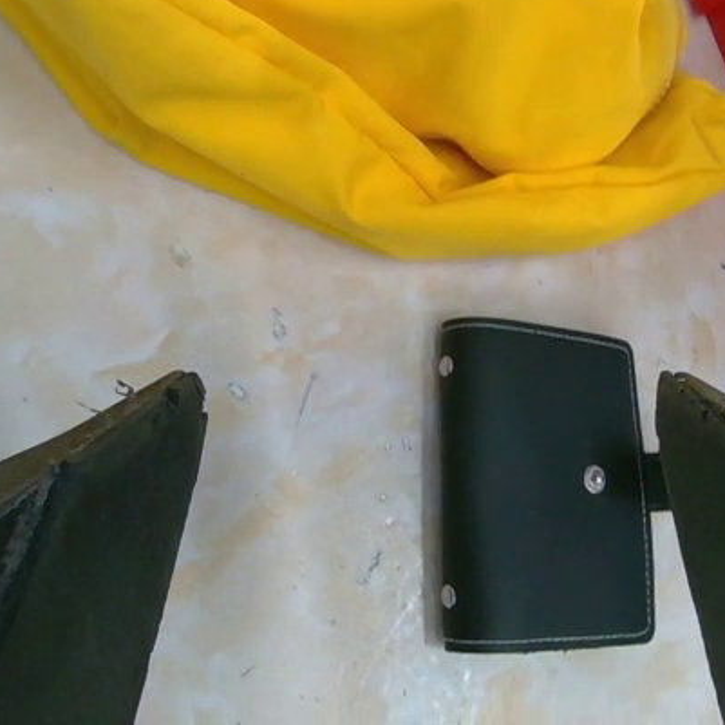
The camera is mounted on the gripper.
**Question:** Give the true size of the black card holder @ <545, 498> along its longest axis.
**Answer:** close to 103 mm

